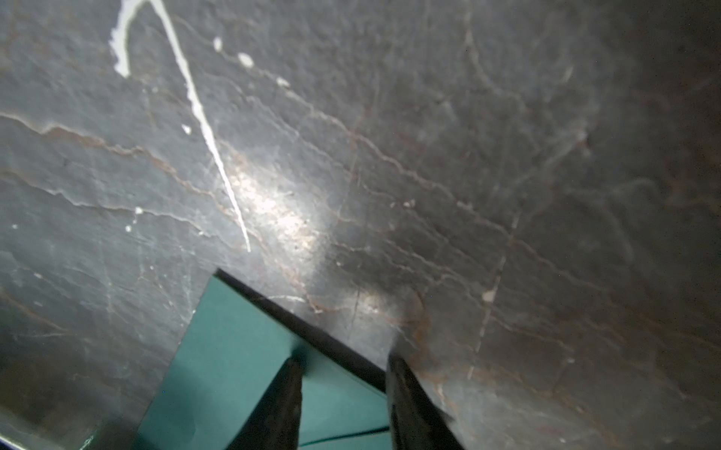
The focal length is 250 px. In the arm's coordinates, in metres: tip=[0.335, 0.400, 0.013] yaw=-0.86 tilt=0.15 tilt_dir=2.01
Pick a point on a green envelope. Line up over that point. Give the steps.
Green envelope: pixel (234, 350)
Spot straight below the gripper: (349, 369)
Gap right in the picture ≈ -0.048 m
Gap up in the picture ≈ 0.000 m
Picture right, in the arm's axes = (cos(yaw), sin(yaw)) = (cos(-0.86), sin(-0.86)) = (0.652, -0.758)
Picture up, in the arm's axes = (-sin(yaw), cos(yaw)) = (0.758, 0.652)
Move = gap right × picture right + gap up × picture up = -0.048 × (0.652, -0.758) + 0.000 × (0.758, 0.652) = (-0.031, 0.036) m
New position = tip + move = (0.335, 0.400) + (-0.031, 0.036) = (0.304, 0.436) m
Length of the move = √((-0.031)² + 0.036²) = 0.048 m
Lined up to begin with (within 0.02 m)? 0.048 ≥ 0.02, so no
